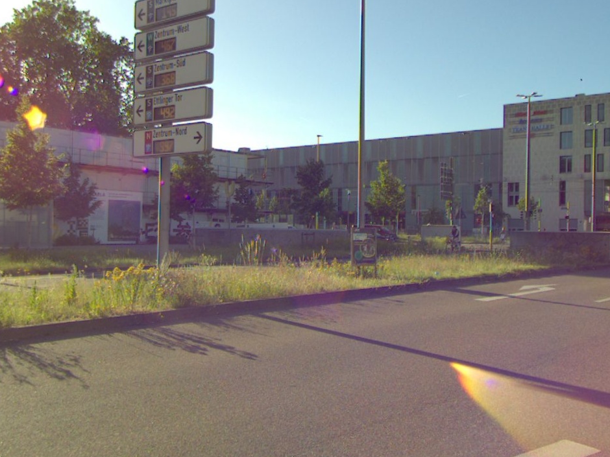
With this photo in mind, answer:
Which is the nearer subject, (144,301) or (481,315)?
(144,301)

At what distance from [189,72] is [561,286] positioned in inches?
360

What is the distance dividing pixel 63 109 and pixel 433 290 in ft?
167

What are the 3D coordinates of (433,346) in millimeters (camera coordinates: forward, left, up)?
(7454, -1424, -1283)

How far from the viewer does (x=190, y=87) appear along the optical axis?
1063 cm

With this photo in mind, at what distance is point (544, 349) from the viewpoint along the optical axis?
7.65 m

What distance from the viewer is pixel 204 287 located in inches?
389

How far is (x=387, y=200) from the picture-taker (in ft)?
145

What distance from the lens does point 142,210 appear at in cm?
5334

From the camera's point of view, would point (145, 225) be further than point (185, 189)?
Yes

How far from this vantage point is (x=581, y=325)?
30.7 feet

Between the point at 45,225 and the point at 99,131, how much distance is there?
54.7 feet

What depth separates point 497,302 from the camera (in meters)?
11.5

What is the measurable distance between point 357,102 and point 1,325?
11.0m

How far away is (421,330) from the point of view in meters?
8.52

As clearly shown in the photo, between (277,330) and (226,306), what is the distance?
1.91 meters

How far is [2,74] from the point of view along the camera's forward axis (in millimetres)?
57540

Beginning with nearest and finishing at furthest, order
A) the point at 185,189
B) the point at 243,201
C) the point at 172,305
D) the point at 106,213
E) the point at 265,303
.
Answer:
the point at 172,305 < the point at 265,303 < the point at 185,189 < the point at 106,213 < the point at 243,201

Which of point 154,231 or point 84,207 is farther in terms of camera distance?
point 154,231

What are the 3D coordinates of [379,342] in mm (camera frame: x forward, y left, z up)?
(7607, -847, -1275)

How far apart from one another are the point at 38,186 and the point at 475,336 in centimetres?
2096

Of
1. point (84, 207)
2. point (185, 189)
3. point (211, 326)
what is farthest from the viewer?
point (84, 207)

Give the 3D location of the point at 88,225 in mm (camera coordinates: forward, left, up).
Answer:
(47277, 16549, 241)
